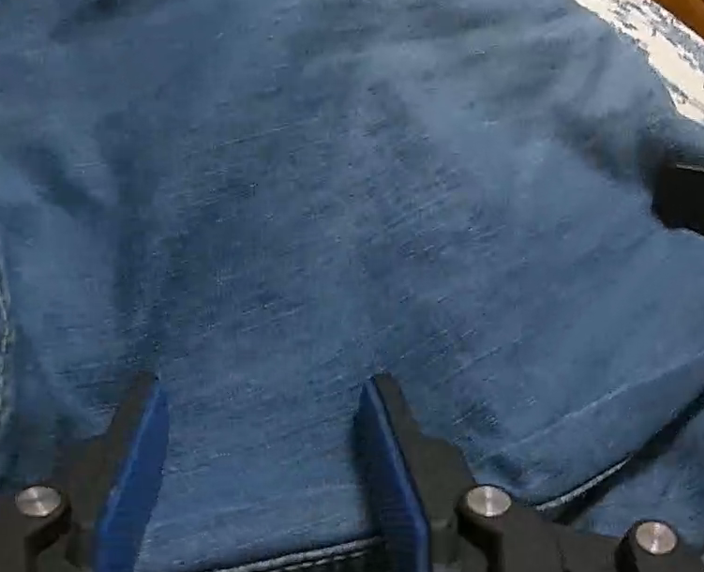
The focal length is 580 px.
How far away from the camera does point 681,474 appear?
4.71 inches

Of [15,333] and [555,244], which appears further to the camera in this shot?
[555,244]

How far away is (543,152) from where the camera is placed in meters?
0.162

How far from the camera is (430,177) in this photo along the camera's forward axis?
14.8cm

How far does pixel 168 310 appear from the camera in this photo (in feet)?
0.416

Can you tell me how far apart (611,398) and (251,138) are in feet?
0.361

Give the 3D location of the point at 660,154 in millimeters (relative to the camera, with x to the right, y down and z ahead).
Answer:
(102, -40, 165)

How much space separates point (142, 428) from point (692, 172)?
0.555ft

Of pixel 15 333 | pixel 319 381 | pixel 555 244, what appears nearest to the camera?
pixel 15 333

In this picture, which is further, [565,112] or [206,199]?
[565,112]

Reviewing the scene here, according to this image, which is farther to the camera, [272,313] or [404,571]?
[272,313]

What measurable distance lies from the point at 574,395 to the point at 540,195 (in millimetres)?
58

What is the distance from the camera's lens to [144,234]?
13.2 cm

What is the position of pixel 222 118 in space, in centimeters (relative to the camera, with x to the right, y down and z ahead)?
(-3.4, -4.4, 14.5)

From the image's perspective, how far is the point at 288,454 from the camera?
115 millimetres

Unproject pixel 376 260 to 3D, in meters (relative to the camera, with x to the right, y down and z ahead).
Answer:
(0.006, -0.006, 0.138)

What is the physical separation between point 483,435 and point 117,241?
0.095 m

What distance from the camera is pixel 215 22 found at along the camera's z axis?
156 millimetres

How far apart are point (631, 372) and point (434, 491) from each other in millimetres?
74

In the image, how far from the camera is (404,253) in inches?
5.50

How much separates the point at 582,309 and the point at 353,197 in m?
0.067

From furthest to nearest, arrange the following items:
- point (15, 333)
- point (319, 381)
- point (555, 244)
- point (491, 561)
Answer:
point (555, 244) → point (319, 381) → point (15, 333) → point (491, 561)

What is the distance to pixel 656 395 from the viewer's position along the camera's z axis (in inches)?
4.90
